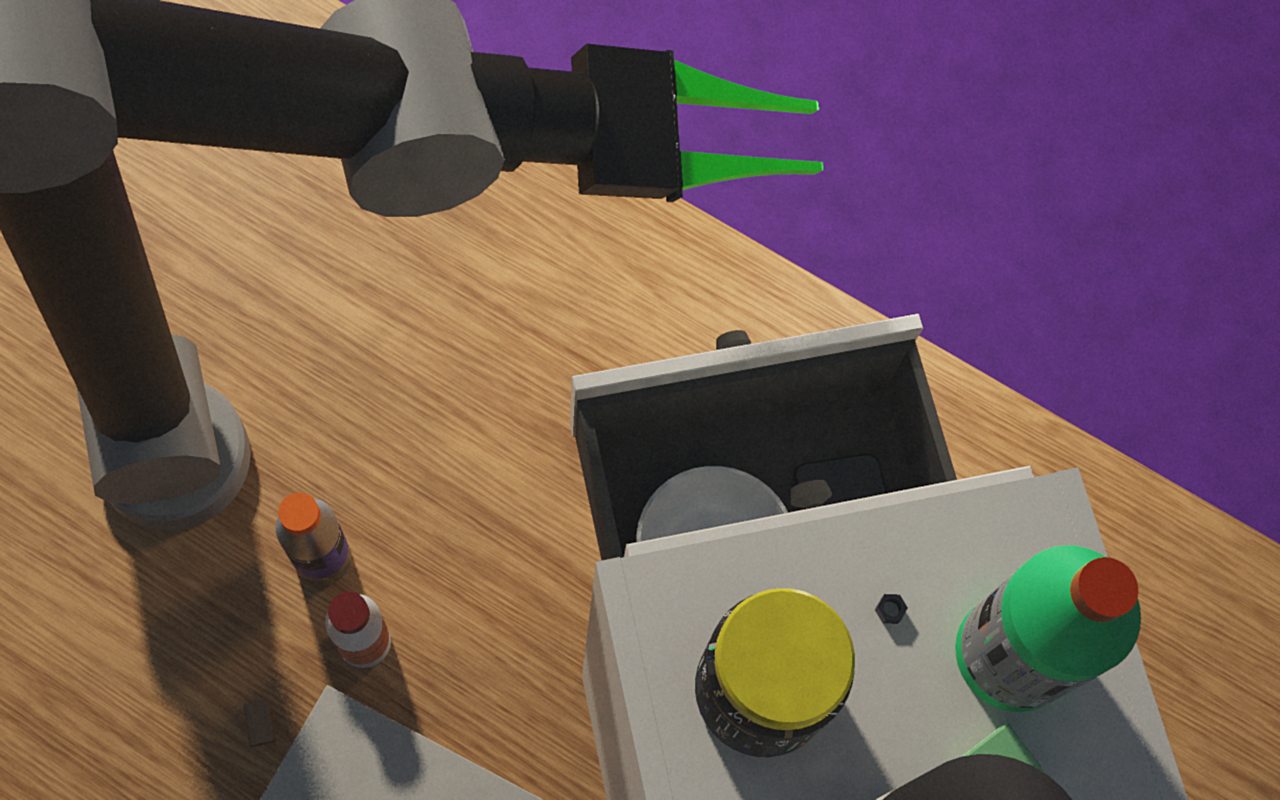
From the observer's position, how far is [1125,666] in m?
0.904

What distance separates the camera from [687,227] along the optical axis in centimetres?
140.8

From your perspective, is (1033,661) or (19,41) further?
(1033,661)

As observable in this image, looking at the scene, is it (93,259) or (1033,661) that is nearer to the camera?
(1033,661)

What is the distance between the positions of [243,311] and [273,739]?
38.1cm

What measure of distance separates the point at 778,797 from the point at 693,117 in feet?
5.081

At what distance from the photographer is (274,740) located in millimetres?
1216

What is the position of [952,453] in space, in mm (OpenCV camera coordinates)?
(276, 47, 1343)

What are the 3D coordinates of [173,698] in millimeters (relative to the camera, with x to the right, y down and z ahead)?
(-377, 241, 1229)

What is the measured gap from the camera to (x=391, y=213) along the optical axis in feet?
3.173

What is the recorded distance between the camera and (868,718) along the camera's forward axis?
0.885m

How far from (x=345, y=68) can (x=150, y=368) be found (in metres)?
0.301

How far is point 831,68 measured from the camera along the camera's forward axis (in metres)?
2.317

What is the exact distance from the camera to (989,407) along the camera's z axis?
136.1cm

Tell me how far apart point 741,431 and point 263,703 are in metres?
0.441

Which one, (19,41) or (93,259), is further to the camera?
(93,259)

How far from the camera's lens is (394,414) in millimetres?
1326
